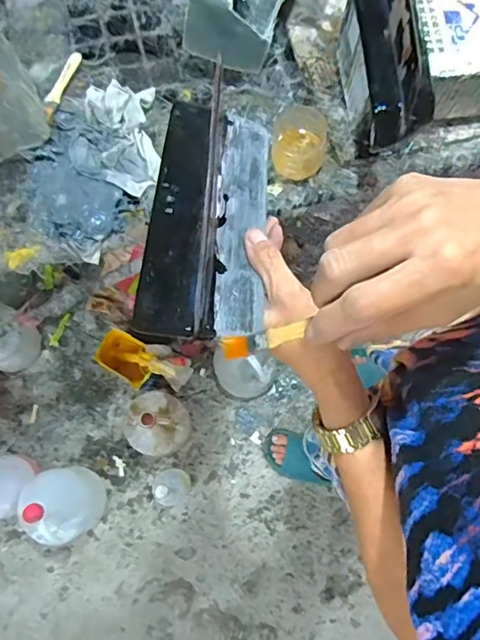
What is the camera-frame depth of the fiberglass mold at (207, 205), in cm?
40.2
